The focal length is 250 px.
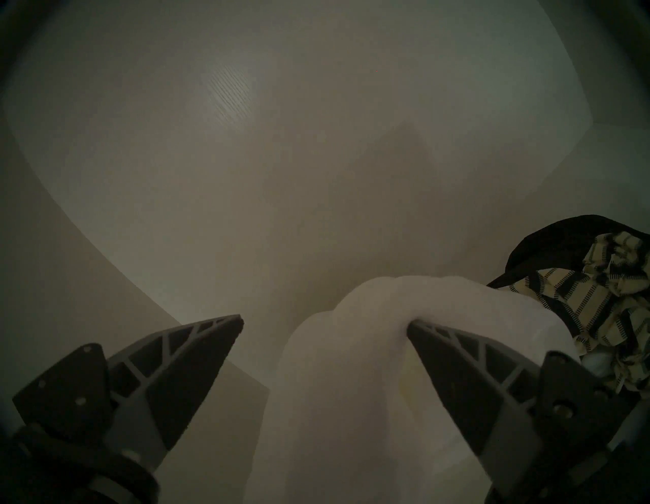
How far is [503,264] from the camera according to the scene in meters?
0.380

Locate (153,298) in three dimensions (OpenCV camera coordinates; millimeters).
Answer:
(-271, 76, 367)

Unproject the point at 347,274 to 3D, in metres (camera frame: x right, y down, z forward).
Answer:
(0.042, 0.040, 0.415)

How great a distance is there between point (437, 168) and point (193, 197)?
1.237 feet

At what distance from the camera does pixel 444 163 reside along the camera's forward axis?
1.267 ft

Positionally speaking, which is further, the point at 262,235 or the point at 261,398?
the point at 261,398

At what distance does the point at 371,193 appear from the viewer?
380 millimetres

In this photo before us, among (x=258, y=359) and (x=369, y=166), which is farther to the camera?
(x=258, y=359)

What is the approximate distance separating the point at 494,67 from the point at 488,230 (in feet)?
0.957

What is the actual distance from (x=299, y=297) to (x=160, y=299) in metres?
0.225

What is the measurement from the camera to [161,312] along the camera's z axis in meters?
0.369

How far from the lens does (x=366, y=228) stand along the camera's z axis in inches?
15.59

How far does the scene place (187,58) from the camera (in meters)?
0.277

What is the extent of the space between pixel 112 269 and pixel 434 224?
52.3 cm

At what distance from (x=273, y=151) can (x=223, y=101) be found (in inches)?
3.64

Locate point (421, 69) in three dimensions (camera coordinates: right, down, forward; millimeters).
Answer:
(147, -272, 334)

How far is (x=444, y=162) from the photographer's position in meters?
0.386

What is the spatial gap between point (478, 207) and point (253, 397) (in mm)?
527

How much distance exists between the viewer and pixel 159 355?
0.241 ft

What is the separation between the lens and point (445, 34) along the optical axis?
1.049 feet
